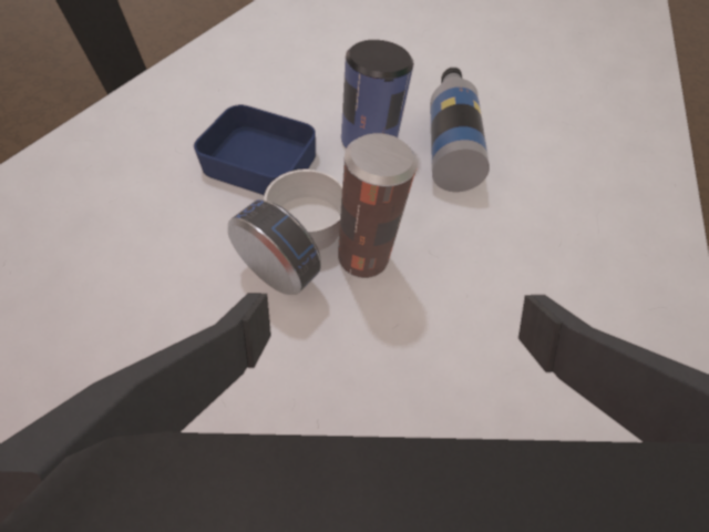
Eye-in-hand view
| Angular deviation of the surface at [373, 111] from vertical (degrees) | 0 |
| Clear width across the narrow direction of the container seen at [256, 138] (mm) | 95 |
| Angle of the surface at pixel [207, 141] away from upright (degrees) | 1 |
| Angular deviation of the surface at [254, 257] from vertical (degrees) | 0 |
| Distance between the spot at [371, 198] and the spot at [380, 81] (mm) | 175 |
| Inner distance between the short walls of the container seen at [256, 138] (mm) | 112 |
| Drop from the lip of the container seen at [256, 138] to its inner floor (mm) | 30 |
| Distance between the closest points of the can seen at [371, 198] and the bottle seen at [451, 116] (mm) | 104 |
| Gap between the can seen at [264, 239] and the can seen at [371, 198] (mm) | 26 |
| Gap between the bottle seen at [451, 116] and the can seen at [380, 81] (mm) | 39 |
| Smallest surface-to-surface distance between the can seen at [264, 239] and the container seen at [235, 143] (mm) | 61 |
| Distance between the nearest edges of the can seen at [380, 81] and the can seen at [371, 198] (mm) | 122 |
